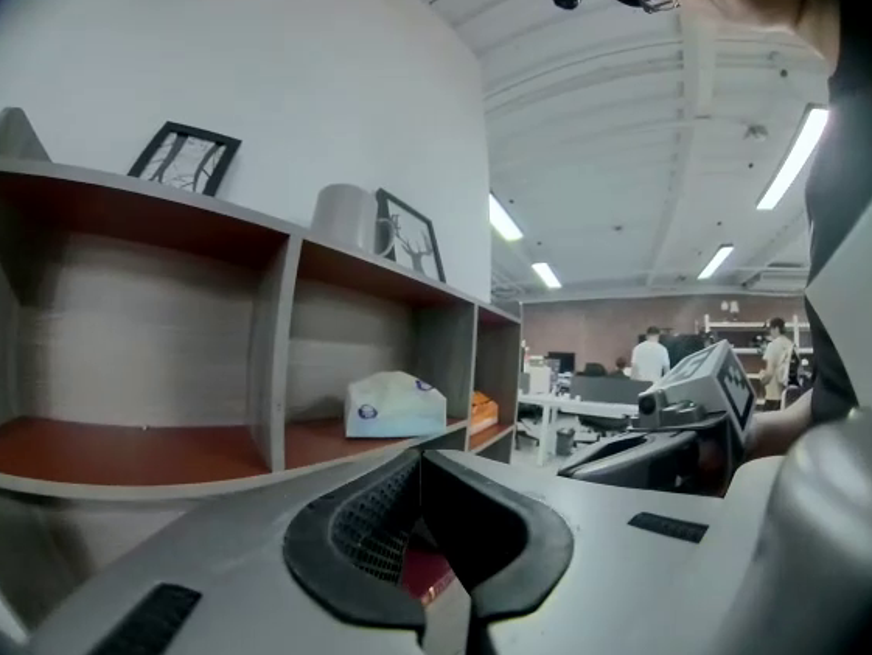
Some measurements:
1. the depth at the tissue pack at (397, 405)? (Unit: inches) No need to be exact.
Roughly 11 inches
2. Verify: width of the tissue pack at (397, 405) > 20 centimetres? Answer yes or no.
No
